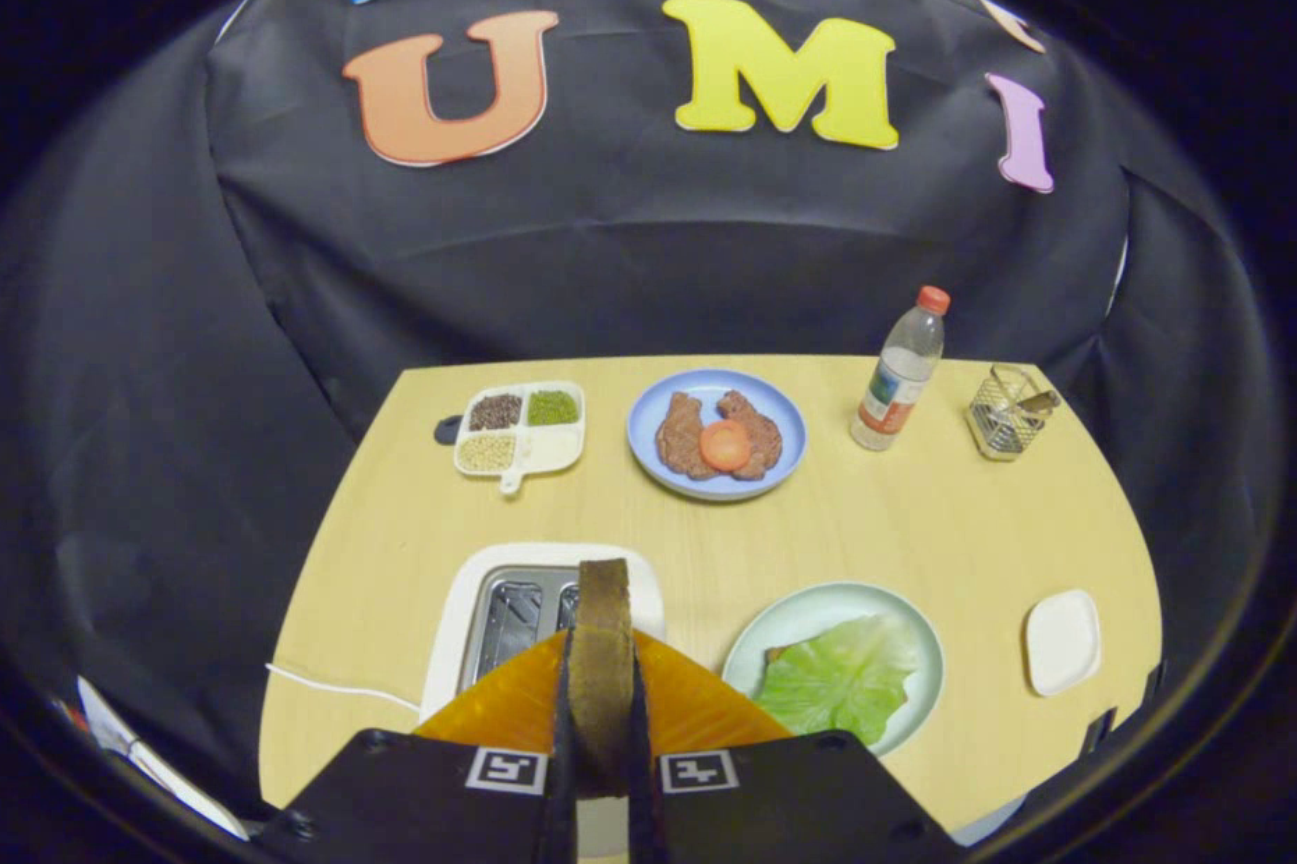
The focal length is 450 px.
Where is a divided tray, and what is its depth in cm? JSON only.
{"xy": [521, 431], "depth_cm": 52.6}
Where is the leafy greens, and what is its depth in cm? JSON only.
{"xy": [837, 679], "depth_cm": 28.5}
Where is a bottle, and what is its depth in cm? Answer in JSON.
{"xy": [899, 371], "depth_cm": 40.0}
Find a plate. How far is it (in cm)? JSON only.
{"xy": [814, 616], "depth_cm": 34.0}
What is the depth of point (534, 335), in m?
0.729
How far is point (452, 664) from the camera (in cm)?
19.2
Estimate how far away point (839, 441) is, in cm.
51.0
